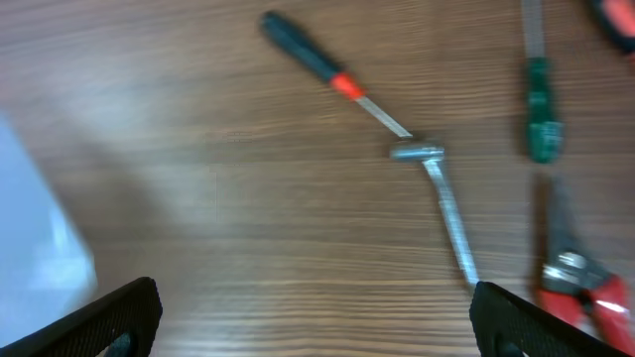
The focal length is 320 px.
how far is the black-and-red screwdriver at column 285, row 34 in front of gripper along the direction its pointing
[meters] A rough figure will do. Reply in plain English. The remaining forward travel before the fingers are even with the black-and-red screwdriver at column 285, row 34 is 0.19 m.
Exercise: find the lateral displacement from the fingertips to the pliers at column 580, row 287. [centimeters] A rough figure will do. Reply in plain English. The lateral move that lines the hand up with the pliers at column 580, row 287 is 18 cm right.
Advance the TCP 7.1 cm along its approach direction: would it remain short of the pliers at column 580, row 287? yep
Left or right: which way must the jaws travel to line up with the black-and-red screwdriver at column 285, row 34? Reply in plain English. For alignment with the black-and-red screwdriver at column 285, row 34, the direction of travel is left.
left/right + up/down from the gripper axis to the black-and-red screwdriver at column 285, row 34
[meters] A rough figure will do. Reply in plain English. The sideways and vertical offset from the gripper's axis to the black-and-red screwdriver at column 285, row 34 is 0.02 m left and 0.07 m up.
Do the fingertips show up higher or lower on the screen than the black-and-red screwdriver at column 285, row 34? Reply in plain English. In the image, the fingertips appear lower than the black-and-red screwdriver at column 285, row 34.
